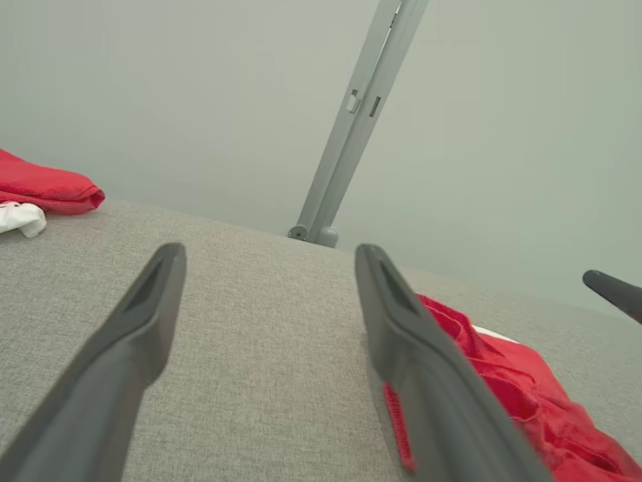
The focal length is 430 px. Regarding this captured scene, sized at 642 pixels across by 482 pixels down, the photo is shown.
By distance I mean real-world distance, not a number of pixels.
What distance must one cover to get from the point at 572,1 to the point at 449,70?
21.0 cm

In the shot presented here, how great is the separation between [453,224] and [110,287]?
73.6cm

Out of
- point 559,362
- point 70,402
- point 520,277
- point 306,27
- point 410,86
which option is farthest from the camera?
point 520,277

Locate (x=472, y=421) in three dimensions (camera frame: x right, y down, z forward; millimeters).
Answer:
(22, 27, 67)

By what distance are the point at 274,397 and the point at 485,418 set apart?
0.690 ft

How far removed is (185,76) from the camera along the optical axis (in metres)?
0.642

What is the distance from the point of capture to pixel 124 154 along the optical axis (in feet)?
2.230

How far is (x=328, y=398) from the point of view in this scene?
10.89 inches

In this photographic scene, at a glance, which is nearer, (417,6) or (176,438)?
(176,438)

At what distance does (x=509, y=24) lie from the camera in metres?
0.716

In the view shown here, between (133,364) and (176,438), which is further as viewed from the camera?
(176,438)

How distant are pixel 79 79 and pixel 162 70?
13.0cm

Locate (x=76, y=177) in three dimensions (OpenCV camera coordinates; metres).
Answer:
(-0.213, -0.056, 0.346)

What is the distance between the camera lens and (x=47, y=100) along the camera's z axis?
61.1 cm

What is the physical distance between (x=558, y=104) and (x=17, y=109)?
91.6cm

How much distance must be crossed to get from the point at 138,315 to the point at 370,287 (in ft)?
0.161

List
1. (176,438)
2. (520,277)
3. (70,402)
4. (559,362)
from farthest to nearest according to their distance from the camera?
(520,277)
(559,362)
(176,438)
(70,402)

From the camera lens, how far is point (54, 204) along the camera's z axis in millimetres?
324

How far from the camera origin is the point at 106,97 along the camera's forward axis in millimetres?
630

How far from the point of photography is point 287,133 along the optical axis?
2.380 feet

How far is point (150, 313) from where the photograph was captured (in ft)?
0.255

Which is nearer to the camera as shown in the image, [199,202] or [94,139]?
[94,139]

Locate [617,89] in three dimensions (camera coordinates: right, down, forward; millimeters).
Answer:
(519, -268, 812)
